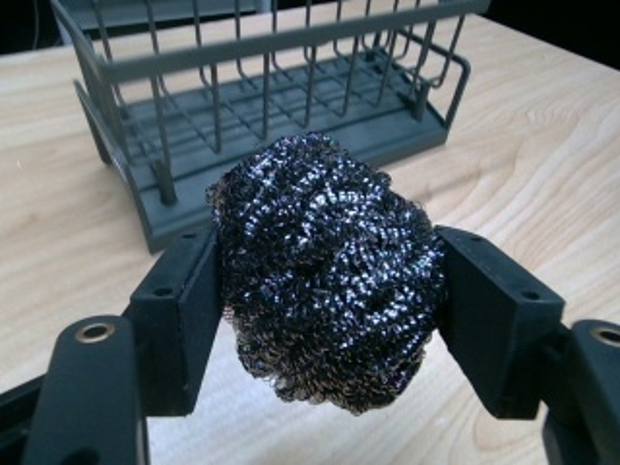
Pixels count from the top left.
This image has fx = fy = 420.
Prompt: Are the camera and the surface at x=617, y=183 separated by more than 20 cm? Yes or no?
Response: yes

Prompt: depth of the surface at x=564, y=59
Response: around 47.0 cm

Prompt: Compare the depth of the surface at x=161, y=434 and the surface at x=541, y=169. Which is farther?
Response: the surface at x=541, y=169

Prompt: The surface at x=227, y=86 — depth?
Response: around 28.2 cm

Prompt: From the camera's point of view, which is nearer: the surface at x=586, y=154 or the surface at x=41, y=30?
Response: the surface at x=586, y=154

